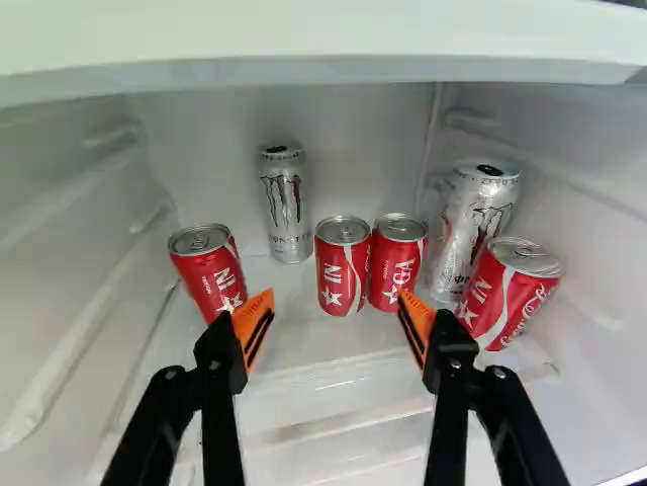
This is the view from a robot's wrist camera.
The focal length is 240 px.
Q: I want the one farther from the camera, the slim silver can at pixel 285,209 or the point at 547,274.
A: From the camera's viewpoint, the farther of the slim silver can at pixel 285,209 and the point at 547,274 is the slim silver can at pixel 285,209.
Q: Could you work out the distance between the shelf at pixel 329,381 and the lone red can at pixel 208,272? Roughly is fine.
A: As the crow flies, the shelf at pixel 329,381 to the lone red can at pixel 208,272 is 149 millimetres.
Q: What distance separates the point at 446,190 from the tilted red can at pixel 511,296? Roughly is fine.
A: Between the point at 446,190 and the tilted red can at pixel 511,296, the distance is 110 millimetres.
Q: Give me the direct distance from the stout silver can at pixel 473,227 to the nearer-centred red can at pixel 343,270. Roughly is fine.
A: Between the stout silver can at pixel 473,227 and the nearer-centred red can at pixel 343,270, the distance is 129 millimetres.
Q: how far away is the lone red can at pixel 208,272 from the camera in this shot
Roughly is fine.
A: From where the picture was taken, the lone red can at pixel 208,272 is about 220 millimetres away.
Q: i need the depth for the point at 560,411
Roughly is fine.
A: The point at 560,411 appears at a camera distance of 212 millimetres.
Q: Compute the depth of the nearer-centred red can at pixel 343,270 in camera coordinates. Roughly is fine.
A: The distance between the lens and the nearer-centred red can at pixel 343,270 is 236 millimetres.
